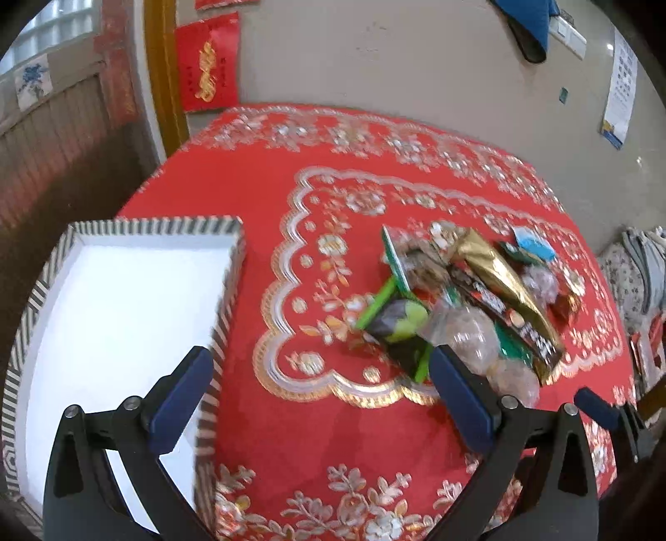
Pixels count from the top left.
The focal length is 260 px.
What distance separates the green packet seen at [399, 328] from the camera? It's about 158 millimeters away.
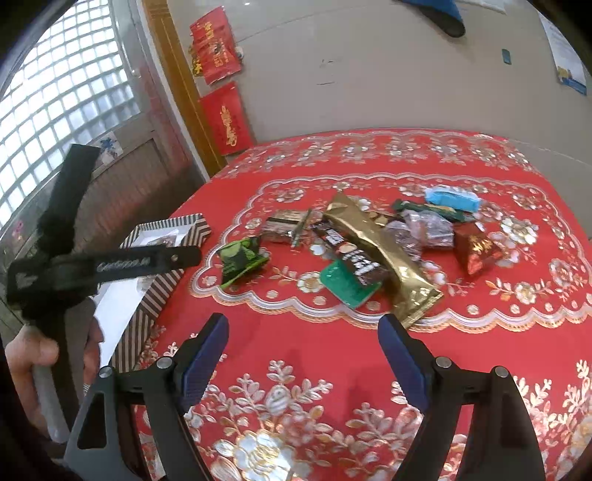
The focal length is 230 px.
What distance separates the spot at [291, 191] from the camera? It's about 386 millimeters away.
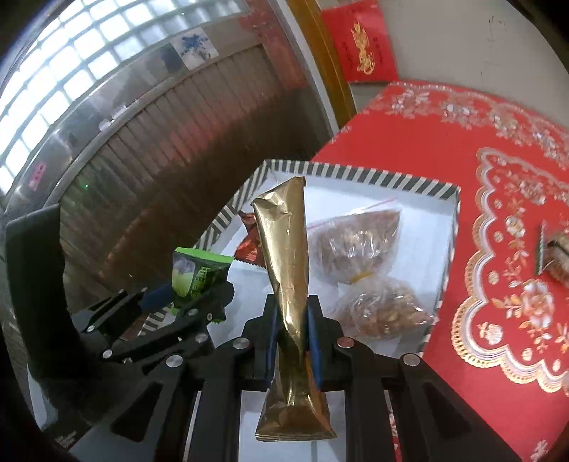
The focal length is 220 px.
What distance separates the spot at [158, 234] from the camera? It's about 369 millimeters away.
